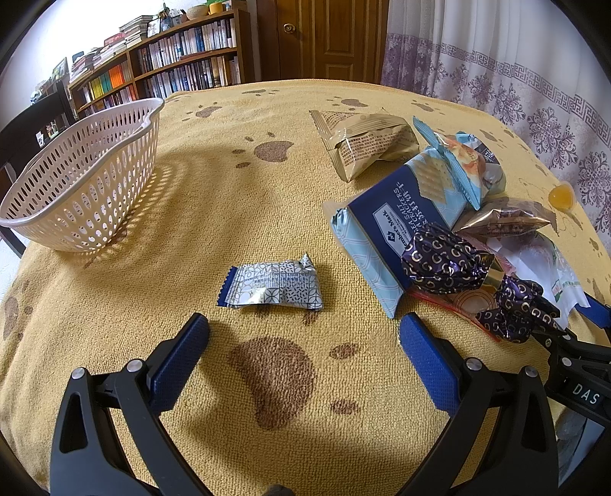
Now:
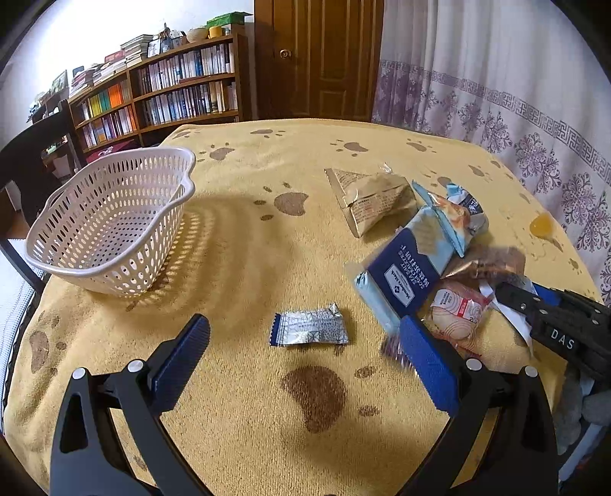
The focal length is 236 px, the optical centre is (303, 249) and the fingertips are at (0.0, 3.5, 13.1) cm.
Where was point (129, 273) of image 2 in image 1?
[75, 219]
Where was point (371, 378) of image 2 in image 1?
[352, 360]
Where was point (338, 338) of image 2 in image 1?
[307, 300]
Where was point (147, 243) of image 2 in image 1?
[94, 185]
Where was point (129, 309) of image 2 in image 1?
[86, 266]
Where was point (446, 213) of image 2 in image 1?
[456, 155]
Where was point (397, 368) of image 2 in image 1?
[391, 348]
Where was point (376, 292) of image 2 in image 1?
[362, 238]
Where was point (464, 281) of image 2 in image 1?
[482, 237]
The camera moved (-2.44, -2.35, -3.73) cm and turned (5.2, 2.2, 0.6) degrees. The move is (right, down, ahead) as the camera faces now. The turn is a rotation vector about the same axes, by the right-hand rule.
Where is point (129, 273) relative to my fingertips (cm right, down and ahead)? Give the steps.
Match in image 1: (75, 219)
Lens distortion: too large to triangulate
Depth ≈ 12.1 cm
Right of the camera ≈ -11.3 cm
Down from the camera ≈ 1.5 cm
Offset = (right, down, depth) - fingertips = (-11.3, 1.5, 12.1) - (0.0, 3.5, 13.1) = (-11.3, -2.0, -1.0) cm
Between the fingers? no
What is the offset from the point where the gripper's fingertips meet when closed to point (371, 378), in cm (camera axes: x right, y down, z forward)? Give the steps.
Match in image 1: (352, 360)
Lens distortion: too large to triangulate
Depth ≈ 13.3 cm
Right of the camera ≈ 4.4 cm
Down from the camera ≈ 8.4 cm
Offset = (right, down, depth) - fingertips = (4.4, 8.4, 13.3) - (0.0, 3.5, 13.1) = (4.4, 4.9, 0.2) cm
Between the fingers? no
